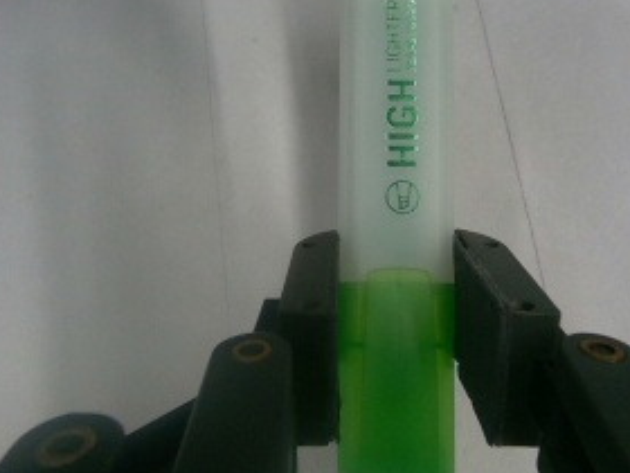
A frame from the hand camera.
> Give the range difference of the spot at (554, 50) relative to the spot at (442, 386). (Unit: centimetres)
approx. 7.5 cm
